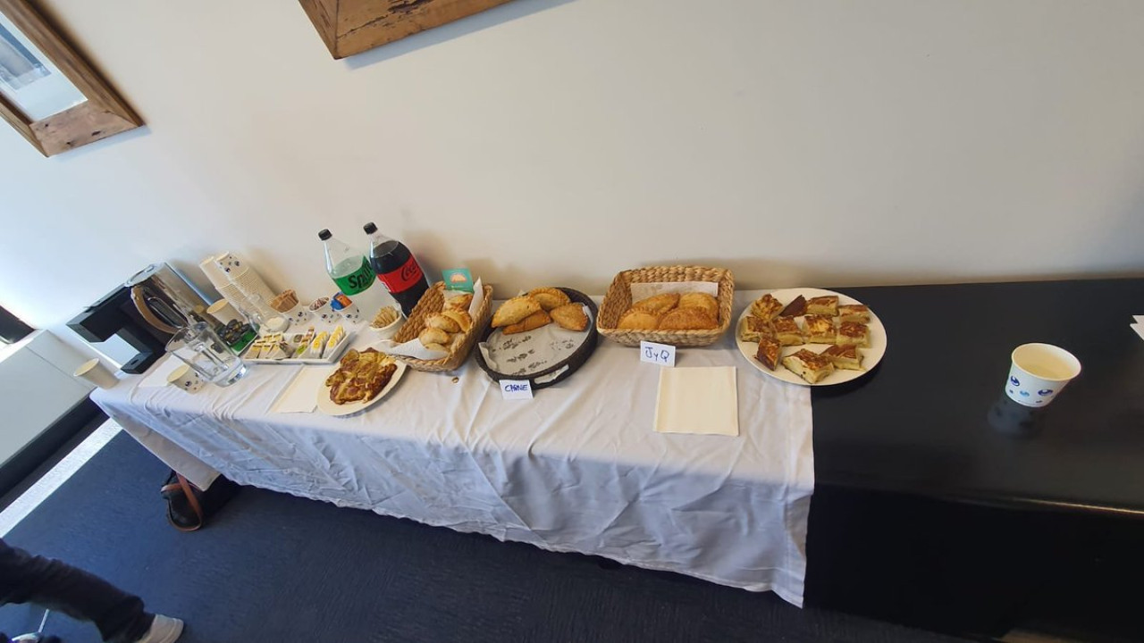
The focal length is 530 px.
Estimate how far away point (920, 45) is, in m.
0.87
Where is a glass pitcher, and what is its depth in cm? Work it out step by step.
Location: (207, 354)
Edge pixels: (175, 333), (240, 378)
Span in pixels = sqrt((240 - 175)^2 + (378 - 333)^2) = 79 px
True span ≈ 21.6 cm
Distance from the camera = focal length * true span / span in pixels = 530 * 21.6 / 79 = 144.9 cm
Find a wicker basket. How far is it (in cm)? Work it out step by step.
Location: (664, 275)
Edge pixels: (596, 317), (734, 296)
Span in pixels = sqrt((734 - 596)^2 + (317 - 296)^2) = 140 px
True span ≈ 30.3 cm
Distance from the camera = focal length * true span / span in pixels = 530 * 30.3 / 140 = 114.7 cm
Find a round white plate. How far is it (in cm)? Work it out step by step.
Location: (787, 350)
Edge pixels: (735, 338), (885, 346)
Span in pixels = sqrt((885 - 735)^2 + (346 - 338)^2) = 150 px
True span ≈ 27.8 cm
Distance from the camera = focal length * true span / span in pixels = 530 * 27.8 / 150 = 98.2 cm
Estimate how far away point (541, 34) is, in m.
1.00
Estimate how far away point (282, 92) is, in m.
1.21
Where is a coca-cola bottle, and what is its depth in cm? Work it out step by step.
Location: (396, 269)
Edge pixels: (367, 223), (416, 304)
Span in pixels = sqrt((416 - 367)^2 + (304 - 223)^2) = 95 px
True span ≈ 23.4 cm
Distance from the camera = focal length * true span / span in pixels = 530 * 23.4 / 95 = 130.5 cm
